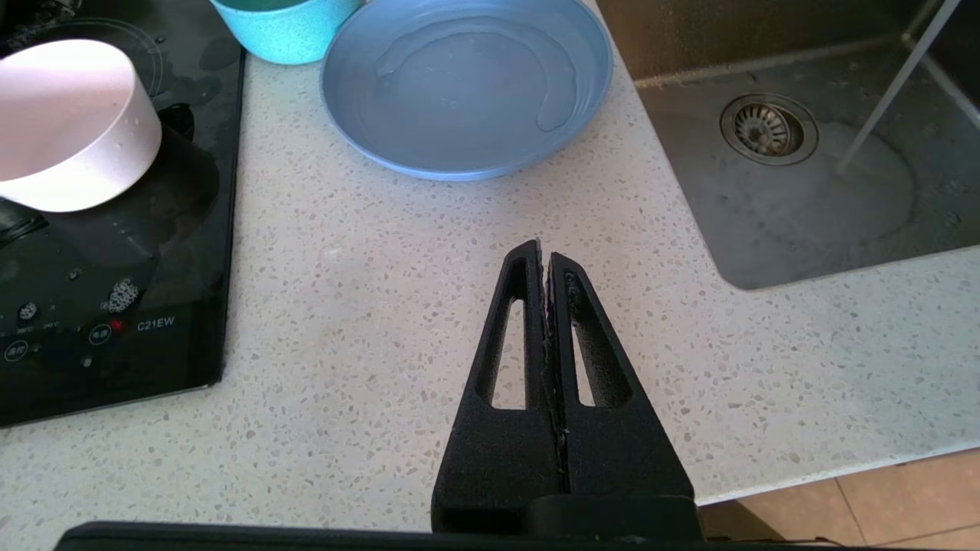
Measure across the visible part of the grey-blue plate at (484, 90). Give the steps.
True size ≈ 20.2 cm
Edge pixels: (322, 90), (607, 90)
Size in the image = 607 - 322 = 285 px
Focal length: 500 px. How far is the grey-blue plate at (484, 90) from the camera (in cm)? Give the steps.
Distance = focal length * true size / size in the image = 500 * 20.2 / 285 = 35.4 cm
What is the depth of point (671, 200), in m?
0.317
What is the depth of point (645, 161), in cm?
33.3
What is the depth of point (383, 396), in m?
0.269
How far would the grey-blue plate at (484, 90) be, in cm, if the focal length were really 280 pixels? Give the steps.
Distance = focal length * true size / size in the image = 280 * 20.2 / 285 = 19.8 cm
